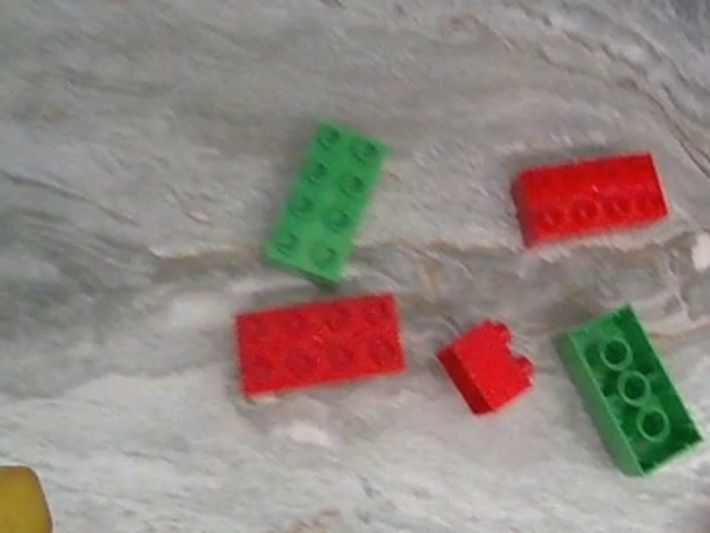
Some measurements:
- If the gripper were lined up over the red brick at pixel (588, 198) but meant to reach the green brick at pixel (326, 200), which way should it shift in the image, left or right?
- left
- Suppose the red brick at pixel (588, 198) and the green brick at pixel (326, 200) switched positions. On which side of the red brick at pixel (588, 198) would the green brick at pixel (326, 200) then be, left or right?
- right
